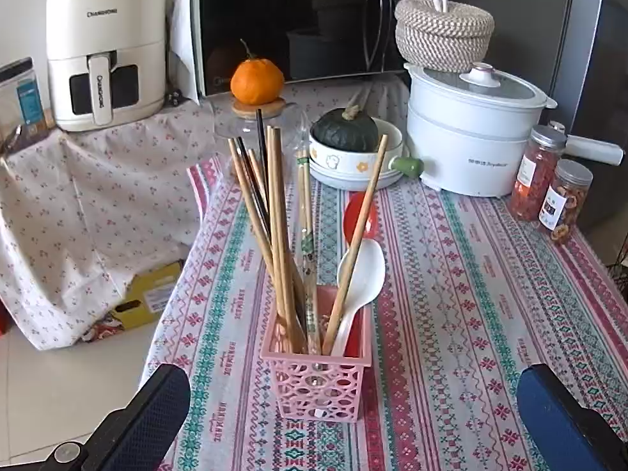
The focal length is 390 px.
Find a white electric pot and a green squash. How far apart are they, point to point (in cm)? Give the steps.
White electric pot: pixel (469, 124), depth ~ 53.9 cm
Green squash: pixel (348, 130), depth ~ 57.6 cm
Offset across the image ~ 17.8 cm
Depth offset = 57.6 - 53.9 = 3.7 cm
Distance = sqrt(offset across the image**2 + depth offset**2) = sqrt(17.8**2 + 3.7**2) = 18.2 cm
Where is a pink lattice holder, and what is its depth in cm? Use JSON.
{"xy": [312, 387], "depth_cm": 29.2}
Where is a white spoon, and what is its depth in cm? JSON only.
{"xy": [369, 269], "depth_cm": 29.7}
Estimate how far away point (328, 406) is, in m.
0.311
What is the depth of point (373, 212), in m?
0.585
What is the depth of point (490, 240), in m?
0.553
